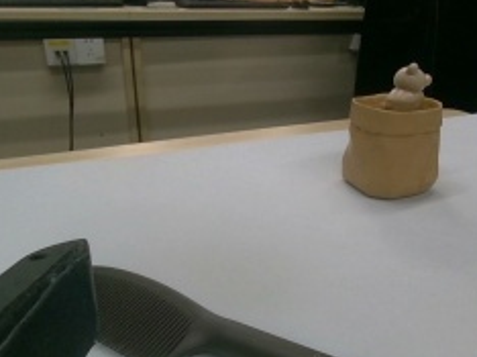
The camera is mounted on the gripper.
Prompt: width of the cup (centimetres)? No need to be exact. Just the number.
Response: 7

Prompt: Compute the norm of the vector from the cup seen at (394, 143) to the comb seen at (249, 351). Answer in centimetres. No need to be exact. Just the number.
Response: 23

